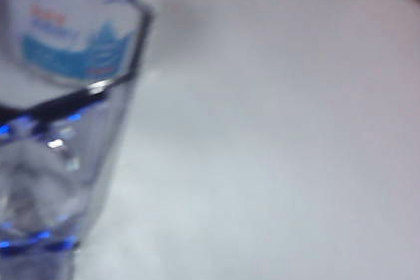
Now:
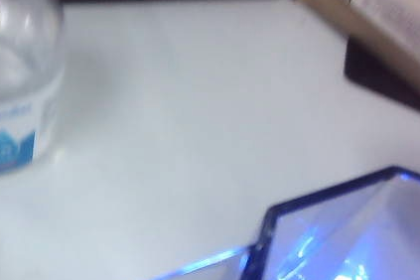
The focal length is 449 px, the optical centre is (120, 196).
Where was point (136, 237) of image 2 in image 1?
[225, 144]
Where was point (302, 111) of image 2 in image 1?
[388, 59]
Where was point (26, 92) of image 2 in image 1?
out of view
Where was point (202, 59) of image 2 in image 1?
[284, 11]
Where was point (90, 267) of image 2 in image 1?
[182, 162]
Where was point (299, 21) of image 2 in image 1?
out of view
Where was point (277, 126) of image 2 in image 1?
[363, 68]
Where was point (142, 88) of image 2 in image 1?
[227, 29]
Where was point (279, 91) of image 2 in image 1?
[363, 42]
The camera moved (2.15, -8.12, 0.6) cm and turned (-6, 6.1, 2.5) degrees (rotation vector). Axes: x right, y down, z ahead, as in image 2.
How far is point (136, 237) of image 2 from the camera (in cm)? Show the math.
Same point in image 1: (225, 144)
Lens distortion: small
Without the rotation = (225, 144) rotated by (6, -6.1, -2.5) degrees = (174, 93)
Shift in y = 93 - 237 = -144 px
Pixels from centre = 93 - 196 = -103 px
Depth = (focal length * move down - pixels from centre * move ahead) / shift = (449 * (-8.12) - (-103) * 0.6) / (-144) = (-3645.88 - (-61.8)) / (-144) = -3584.08 / (-144) = 24.9 cm
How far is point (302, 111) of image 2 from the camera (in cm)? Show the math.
Same point in image 1: (388, 59)
Lens distortion: small
Without the rotation = (388, 59) rotated by (6, -6.1, -2.5) degrees = (329, 4)
Shift in y = 4 - 111 = -107 px
Pixels from centre = 4 - 196 = -192 px
Depth = (focal length * move down - pixels from centre * move ahead) / shift = (449 * (-8.12) - (-192) * 0.6) / (-107) = (-3645.88 - (-115.2)) / (-107) = -3530.68 / (-107) = 33.0 cm
